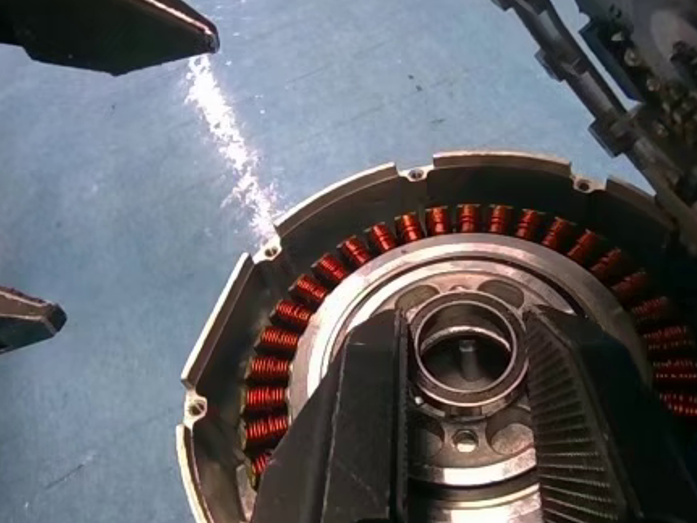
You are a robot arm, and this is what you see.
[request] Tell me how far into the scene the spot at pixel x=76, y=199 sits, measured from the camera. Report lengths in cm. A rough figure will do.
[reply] 21 centimeters.
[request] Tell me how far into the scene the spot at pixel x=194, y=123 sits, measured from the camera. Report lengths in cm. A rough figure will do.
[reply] 22 centimeters.
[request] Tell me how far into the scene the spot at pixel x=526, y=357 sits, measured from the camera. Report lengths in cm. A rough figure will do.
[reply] 10 centimeters.
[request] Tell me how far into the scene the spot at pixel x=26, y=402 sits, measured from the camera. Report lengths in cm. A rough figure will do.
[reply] 17 centimeters.
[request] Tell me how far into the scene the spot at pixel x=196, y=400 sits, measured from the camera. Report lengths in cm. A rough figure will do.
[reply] 11 centimeters.
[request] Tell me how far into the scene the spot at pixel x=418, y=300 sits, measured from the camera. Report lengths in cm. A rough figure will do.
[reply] 11 centimeters.
